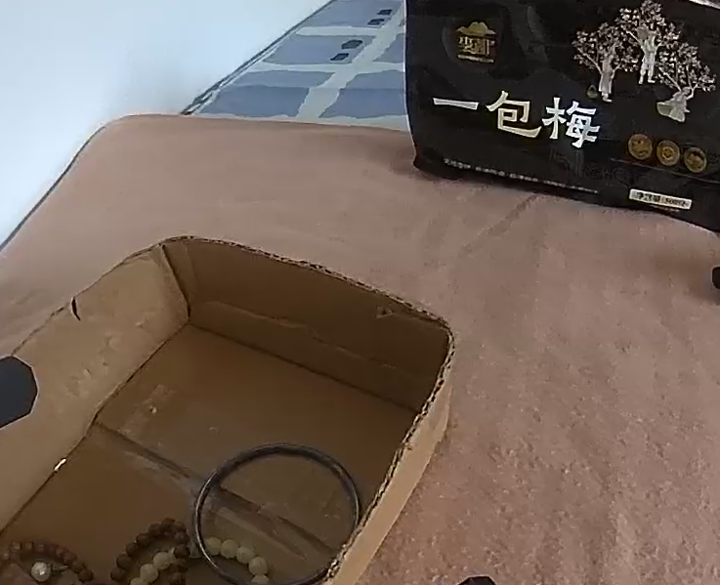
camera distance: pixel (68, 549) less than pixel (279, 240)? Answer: yep
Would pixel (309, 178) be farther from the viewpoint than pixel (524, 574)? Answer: yep
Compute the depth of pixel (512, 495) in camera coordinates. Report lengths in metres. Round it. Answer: It's roughly 0.24 m from the lens.
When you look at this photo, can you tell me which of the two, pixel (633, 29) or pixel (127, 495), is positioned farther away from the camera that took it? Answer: Farther: pixel (633, 29)
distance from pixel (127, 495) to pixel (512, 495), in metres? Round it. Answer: roughly 0.17 m
